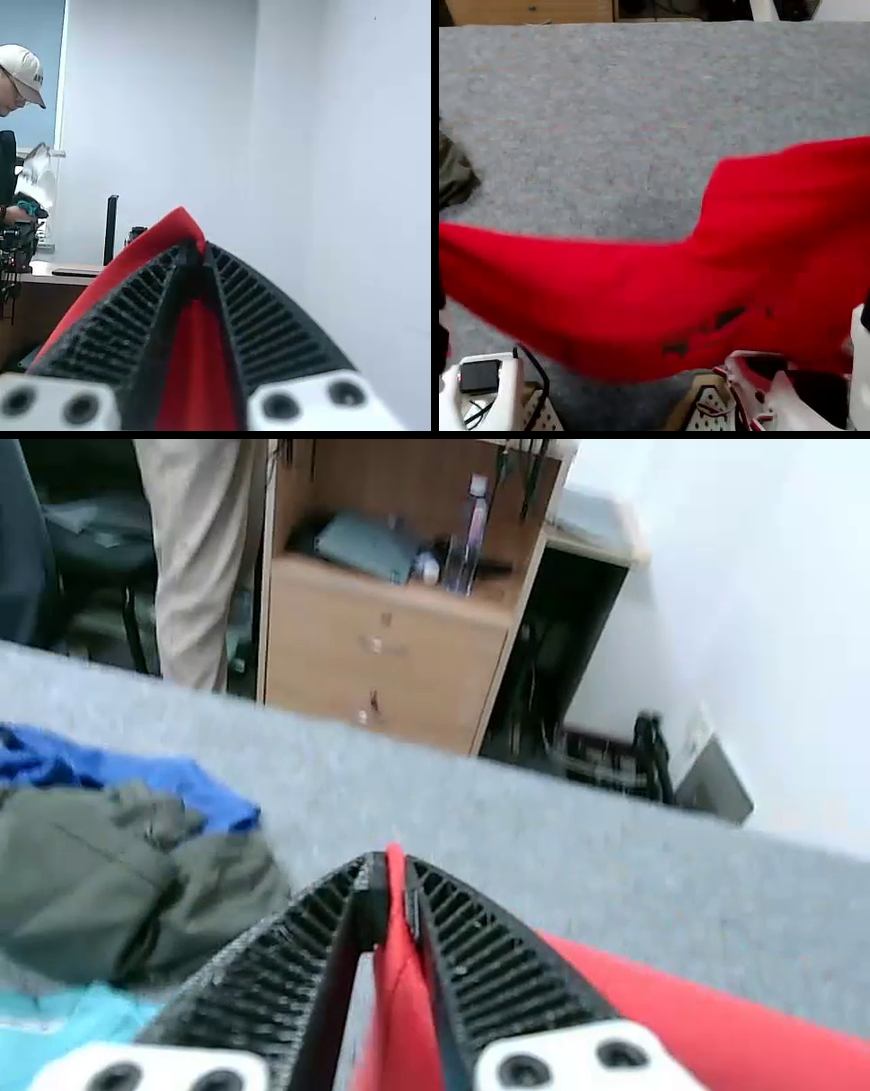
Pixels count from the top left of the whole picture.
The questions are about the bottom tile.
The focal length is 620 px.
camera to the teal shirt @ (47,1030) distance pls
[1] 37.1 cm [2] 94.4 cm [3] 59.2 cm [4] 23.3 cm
1
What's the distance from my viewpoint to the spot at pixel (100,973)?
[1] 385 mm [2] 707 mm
1
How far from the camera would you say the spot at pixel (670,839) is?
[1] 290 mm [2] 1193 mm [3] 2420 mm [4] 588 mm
4
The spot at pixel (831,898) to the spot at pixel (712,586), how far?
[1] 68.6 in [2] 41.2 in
2
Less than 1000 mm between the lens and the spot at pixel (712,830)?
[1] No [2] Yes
2
